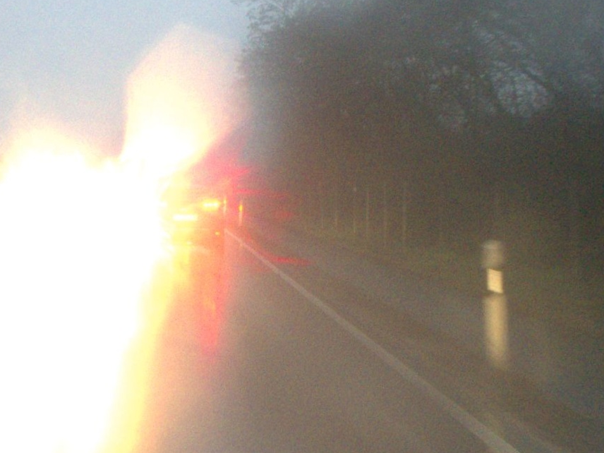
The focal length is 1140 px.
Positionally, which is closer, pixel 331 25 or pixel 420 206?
pixel 331 25

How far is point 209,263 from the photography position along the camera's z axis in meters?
24.0

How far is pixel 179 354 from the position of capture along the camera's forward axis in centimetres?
2371

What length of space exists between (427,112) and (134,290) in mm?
15052

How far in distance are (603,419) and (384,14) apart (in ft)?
64.1

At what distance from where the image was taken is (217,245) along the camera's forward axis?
2387cm

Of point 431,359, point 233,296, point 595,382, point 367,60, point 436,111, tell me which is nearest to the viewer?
point 595,382

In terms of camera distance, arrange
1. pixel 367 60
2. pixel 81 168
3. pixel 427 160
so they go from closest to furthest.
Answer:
pixel 367 60
pixel 81 168
pixel 427 160

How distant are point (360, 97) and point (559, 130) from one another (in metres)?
12.8

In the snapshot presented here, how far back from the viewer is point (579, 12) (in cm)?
2128

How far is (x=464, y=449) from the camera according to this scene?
23.4 ft

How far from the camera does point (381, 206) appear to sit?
43.5 metres

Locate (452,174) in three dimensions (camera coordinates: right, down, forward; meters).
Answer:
(4.81, -1.59, 37.18)

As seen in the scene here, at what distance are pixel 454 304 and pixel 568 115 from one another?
17.0m

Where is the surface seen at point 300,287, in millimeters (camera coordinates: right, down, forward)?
(-26, 923, 18241)

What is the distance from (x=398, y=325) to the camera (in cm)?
1414

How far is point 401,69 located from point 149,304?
27.3ft

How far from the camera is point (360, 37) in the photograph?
102 feet

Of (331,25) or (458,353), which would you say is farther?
(331,25)

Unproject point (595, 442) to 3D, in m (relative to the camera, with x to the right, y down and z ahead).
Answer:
(1.88, 1.33, 7.61)

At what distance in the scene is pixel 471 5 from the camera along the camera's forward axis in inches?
1062

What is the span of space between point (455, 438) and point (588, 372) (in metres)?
4.04

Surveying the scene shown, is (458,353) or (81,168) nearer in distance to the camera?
(458,353)
